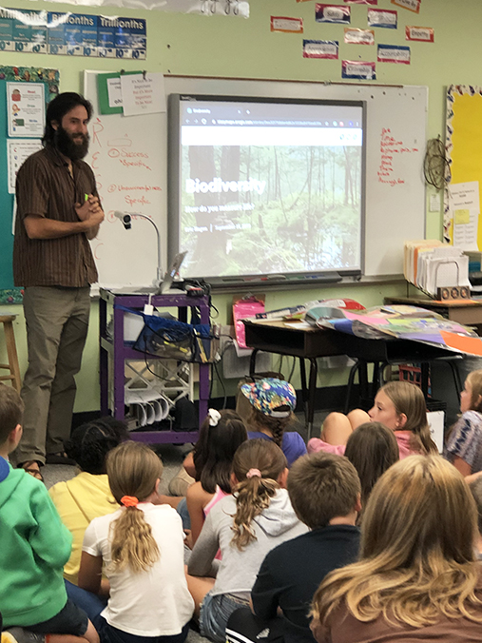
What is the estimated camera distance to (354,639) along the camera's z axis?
4.44ft

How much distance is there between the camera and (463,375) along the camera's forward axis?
5266 mm

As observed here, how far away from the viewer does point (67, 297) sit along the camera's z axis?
15.1 ft

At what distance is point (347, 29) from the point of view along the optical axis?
5873 mm

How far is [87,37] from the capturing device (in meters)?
5.03

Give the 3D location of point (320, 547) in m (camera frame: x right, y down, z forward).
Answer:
(0.17, 0.48, 2.00)

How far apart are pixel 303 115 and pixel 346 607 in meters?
4.68

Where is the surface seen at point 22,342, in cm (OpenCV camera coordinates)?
(-118, 12, 503)

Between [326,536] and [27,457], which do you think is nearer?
[326,536]

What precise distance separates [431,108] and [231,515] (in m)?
4.38

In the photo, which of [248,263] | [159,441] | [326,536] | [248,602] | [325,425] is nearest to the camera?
[326,536]

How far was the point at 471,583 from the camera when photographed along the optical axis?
1367 mm

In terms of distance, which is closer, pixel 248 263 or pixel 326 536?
pixel 326 536

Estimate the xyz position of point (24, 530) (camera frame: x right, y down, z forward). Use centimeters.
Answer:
(-52, 50, 222)

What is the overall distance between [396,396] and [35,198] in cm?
207

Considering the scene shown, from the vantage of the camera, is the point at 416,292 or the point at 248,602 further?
the point at 416,292

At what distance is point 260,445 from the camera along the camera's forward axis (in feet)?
8.98

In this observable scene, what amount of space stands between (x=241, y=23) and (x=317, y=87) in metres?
0.63

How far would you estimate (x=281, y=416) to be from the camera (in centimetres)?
335

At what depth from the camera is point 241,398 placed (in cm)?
342

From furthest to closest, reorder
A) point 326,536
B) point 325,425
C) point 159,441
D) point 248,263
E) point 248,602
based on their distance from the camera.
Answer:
point 248,263 → point 159,441 → point 325,425 → point 248,602 → point 326,536

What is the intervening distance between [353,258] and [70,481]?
11.5 feet

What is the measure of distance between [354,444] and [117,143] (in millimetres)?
2926
